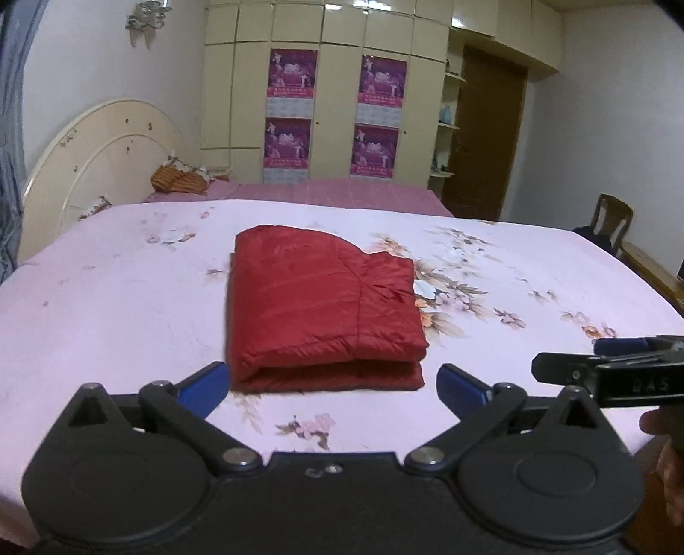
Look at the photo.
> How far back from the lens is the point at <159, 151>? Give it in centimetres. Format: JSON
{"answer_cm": 162.7}
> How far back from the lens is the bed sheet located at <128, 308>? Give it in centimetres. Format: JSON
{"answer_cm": 38.6}
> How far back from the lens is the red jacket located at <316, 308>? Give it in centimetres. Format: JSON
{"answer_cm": 33.8}
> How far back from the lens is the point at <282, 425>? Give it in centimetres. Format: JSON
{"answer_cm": 27.6}
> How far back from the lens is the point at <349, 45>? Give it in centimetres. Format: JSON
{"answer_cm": 201.9}
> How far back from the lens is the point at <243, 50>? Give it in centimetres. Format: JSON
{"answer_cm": 197.1}
